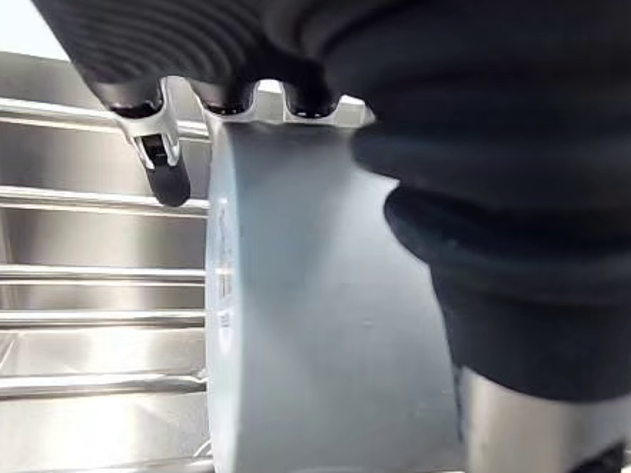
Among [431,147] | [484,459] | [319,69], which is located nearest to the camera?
[431,147]

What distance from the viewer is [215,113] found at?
0.120 meters

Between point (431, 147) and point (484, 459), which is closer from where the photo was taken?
point (431, 147)

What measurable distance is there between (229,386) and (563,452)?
0.197ft

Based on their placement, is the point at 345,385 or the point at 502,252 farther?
the point at 345,385

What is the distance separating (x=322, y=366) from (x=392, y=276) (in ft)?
0.069

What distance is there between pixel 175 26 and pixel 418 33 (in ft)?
0.150

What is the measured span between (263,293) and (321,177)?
2.5cm

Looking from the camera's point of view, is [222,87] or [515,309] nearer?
[515,309]

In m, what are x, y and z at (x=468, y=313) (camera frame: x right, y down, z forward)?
(0.022, 0.011, 0.063)

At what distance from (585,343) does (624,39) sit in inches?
1.48

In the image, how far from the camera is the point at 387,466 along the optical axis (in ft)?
0.286

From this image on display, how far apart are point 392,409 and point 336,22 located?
68 millimetres

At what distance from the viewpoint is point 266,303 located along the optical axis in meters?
0.081

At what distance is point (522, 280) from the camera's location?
0.054 metres

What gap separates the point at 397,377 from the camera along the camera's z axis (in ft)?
0.266

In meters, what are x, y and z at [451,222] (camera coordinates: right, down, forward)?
(0.019, -0.002, 0.059)

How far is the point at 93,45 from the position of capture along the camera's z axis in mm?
79

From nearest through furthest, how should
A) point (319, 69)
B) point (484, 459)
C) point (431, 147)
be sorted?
point (431, 147), point (484, 459), point (319, 69)

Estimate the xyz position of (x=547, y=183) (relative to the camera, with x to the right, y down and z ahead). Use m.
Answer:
(0.026, -0.006, 0.049)

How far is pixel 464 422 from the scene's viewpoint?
2.99 inches

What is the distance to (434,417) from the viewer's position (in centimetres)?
8.5

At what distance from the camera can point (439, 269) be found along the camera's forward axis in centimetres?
6.3
